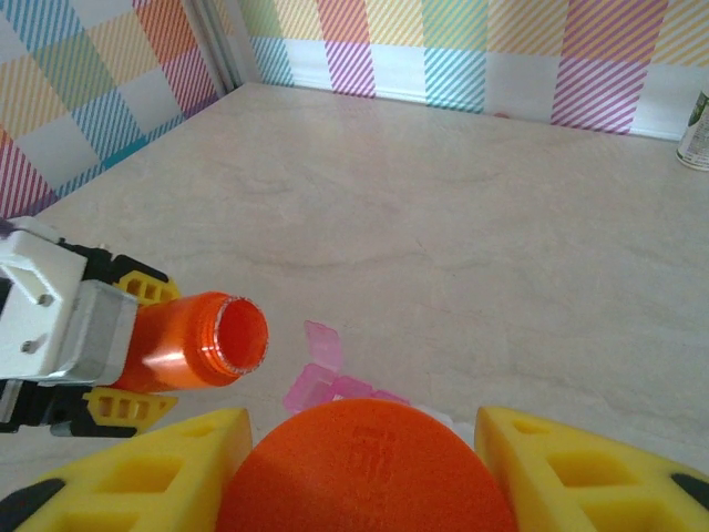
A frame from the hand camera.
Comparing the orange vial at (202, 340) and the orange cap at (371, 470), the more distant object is the orange vial.
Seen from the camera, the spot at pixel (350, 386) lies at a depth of 30.6 centimeters.
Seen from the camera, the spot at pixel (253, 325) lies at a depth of 24.2 centimeters.
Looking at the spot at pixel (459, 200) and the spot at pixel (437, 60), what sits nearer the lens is the spot at pixel (459, 200).
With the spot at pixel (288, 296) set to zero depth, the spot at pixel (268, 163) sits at 18.2 centimeters.
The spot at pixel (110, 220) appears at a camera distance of 56.1 centimeters.
